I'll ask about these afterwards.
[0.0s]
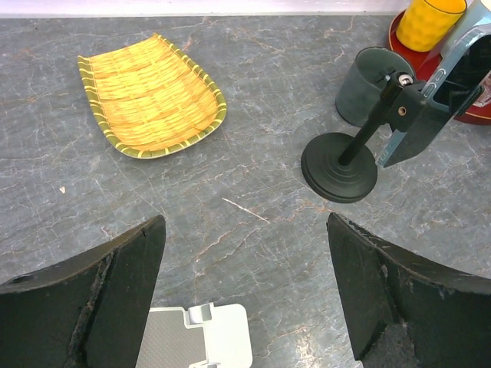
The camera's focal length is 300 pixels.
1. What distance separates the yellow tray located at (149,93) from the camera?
0.445 m
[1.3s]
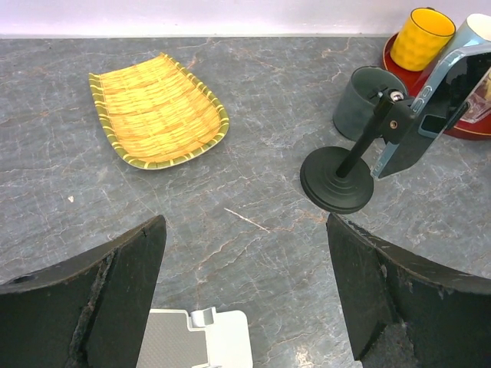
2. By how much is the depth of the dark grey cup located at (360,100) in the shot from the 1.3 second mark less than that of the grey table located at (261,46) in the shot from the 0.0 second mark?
0.102 m
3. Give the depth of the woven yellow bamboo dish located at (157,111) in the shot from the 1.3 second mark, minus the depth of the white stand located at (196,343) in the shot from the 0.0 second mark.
0.200 m
